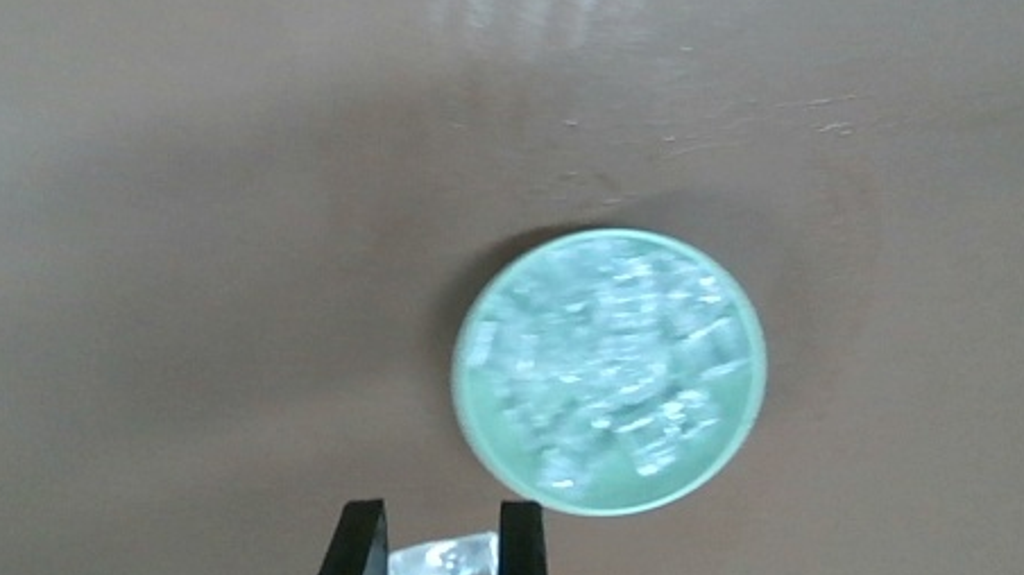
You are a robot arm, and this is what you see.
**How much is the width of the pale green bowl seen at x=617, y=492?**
134 mm.

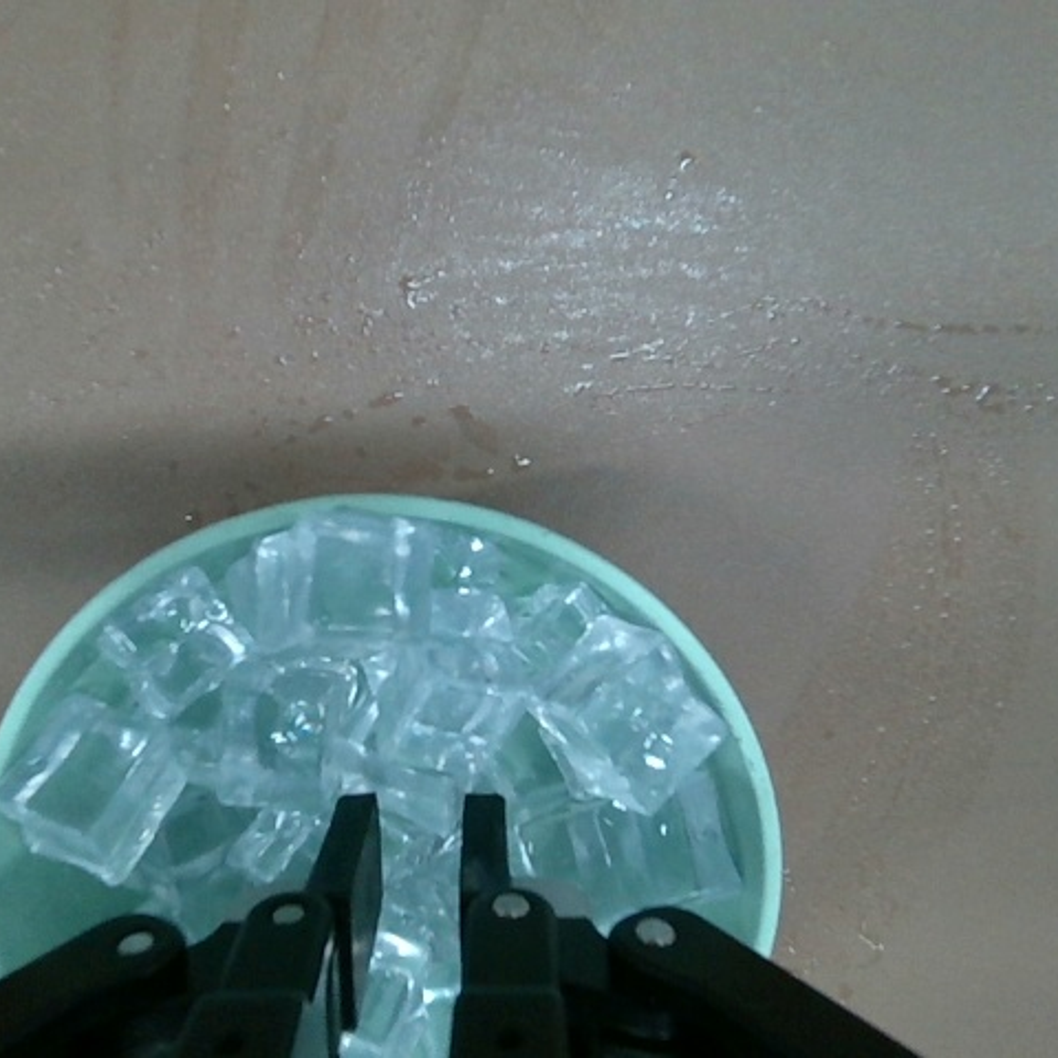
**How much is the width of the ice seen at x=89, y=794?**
26 mm.

